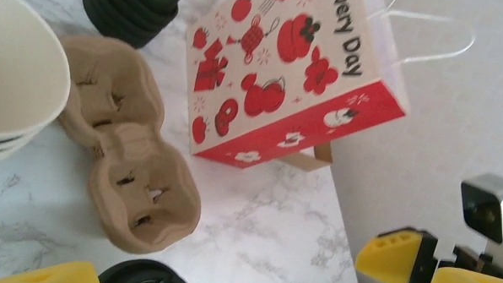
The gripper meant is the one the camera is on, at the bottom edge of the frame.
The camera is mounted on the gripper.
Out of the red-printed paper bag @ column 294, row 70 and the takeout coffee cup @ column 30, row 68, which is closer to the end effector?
takeout coffee cup
